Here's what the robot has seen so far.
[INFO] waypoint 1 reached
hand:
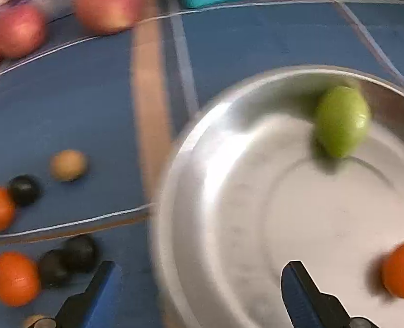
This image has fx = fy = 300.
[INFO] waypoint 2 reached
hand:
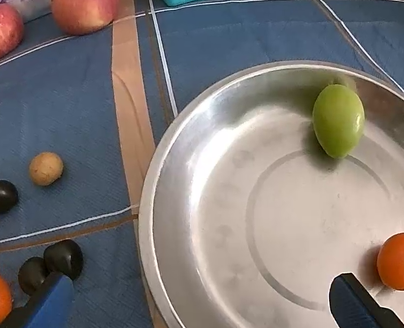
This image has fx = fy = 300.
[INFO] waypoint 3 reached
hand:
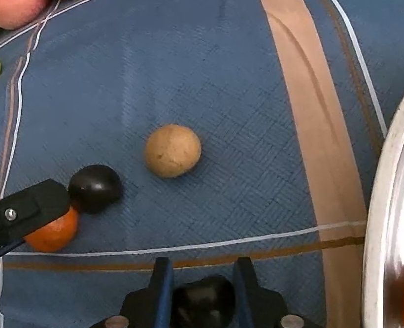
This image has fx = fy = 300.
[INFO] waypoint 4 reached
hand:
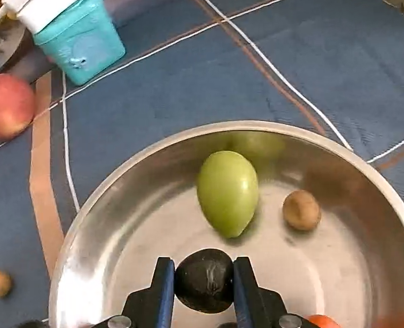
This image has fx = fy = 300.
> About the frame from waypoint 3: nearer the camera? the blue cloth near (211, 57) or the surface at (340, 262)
The surface at (340, 262).
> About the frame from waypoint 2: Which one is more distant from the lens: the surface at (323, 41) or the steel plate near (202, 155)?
The surface at (323, 41).
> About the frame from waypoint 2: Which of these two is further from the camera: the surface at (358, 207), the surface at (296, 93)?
The surface at (296, 93).
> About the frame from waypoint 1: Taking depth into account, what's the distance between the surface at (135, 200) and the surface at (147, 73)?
11.8 centimetres.
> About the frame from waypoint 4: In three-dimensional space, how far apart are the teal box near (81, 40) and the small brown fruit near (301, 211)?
26.1 centimetres.
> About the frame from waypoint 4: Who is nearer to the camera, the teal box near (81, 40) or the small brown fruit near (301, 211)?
The small brown fruit.
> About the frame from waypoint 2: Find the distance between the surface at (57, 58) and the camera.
27.4 centimetres.
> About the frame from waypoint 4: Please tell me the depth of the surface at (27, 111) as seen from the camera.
29.4 centimetres.
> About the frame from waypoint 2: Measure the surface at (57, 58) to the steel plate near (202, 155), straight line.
19.7 centimetres.
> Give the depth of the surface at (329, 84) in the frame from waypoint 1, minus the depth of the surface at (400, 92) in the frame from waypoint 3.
8.2 centimetres.
